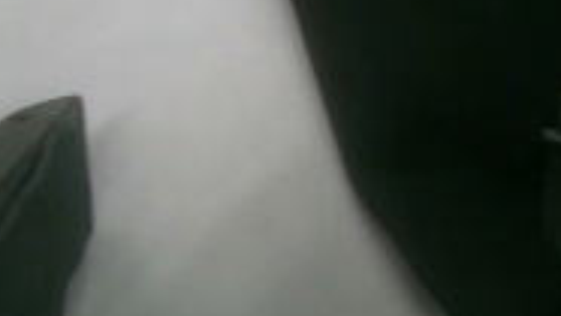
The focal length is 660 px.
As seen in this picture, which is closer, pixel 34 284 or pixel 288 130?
pixel 34 284

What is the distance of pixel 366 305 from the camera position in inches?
4.54

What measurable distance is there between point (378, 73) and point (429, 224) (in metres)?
0.024

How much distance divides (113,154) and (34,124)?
3.0cm

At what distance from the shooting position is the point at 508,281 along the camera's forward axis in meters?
0.099

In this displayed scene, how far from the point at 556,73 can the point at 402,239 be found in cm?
4.3

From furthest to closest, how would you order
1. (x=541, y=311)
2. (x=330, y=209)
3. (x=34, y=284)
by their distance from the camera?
(x=330, y=209)
(x=541, y=311)
(x=34, y=284)

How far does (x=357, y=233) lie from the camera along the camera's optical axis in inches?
4.66

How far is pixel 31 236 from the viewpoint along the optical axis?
73 millimetres

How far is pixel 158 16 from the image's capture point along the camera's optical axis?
12.2 cm

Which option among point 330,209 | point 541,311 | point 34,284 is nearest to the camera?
point 34,284

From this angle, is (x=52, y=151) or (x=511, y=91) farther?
(x=511, y=91)

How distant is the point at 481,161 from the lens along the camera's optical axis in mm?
104

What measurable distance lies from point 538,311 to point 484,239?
12 millimetres

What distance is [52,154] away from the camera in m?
0.079

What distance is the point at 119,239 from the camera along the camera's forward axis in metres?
0.108

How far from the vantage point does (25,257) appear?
0.234ft

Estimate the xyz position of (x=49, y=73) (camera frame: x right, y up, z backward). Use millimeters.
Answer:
(-41, 15, -113)

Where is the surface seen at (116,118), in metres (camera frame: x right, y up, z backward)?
(-0.029, 0.007, -0.114)

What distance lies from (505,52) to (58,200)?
0.077m

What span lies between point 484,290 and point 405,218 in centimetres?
1.5

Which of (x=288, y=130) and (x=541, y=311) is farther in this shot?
(x=288, y=130)

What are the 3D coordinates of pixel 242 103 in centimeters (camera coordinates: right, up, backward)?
(-0.7, 1.0, -12.1)
